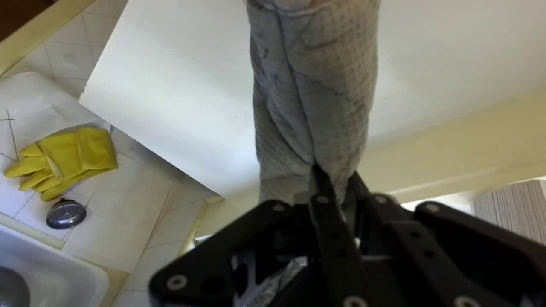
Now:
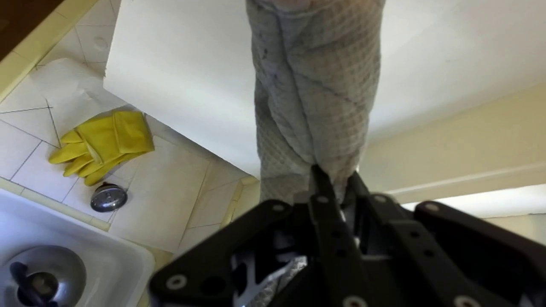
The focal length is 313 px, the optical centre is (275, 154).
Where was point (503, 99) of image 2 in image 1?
[427, 130]
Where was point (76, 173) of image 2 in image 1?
[33, 187]
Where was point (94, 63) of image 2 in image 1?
[62, 79]
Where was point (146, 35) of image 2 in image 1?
[132, 58]
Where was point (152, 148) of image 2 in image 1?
[116, 166]
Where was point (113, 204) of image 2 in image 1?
[70, 220]
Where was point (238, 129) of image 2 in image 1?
[209, 148]
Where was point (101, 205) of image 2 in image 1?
[57, 221]
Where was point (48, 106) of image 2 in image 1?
[9, 118]
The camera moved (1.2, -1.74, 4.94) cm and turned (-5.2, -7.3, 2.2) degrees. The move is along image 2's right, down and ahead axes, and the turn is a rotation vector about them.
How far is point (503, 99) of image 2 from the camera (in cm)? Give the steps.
In image 1: (427, 130)
Lens distortion: small
With the camera's turn undone = (427, 130) rotated by (5.2, 7.3, -2.2) degrees = (480, 91)
Parallax in x = 480 - 503 = -23 px
Pixels from centre = 480 - 275 = 205 px
Depth = (focal length · move right - pixels from centre · move ahead) / parallax = (313 · 1.2 - 205 · 4.94) / (-23) = (375.6 - 1012.7) / (-23) = -637.1 / (-23) = 27.7 cm
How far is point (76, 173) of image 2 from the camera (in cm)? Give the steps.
In image 1: (33, 187)
Lens distortion: small
With the camera's turn undone = (33, 187) rotated by (5.2, 7.3, -2.2) degrees = (93, 165)
Parallax in x = 93 - 76 = 17 px
Pixels from centre = 93 - 275 = -182 px
Depth = (focal length · move right - pixels from centre · move ahead) / parallax = (313 · 1.2 - (-182) · 4.94) / 17 = (375.6 - (-899.08)) / 17 = 1274.68 / 17 = 75.0 cm
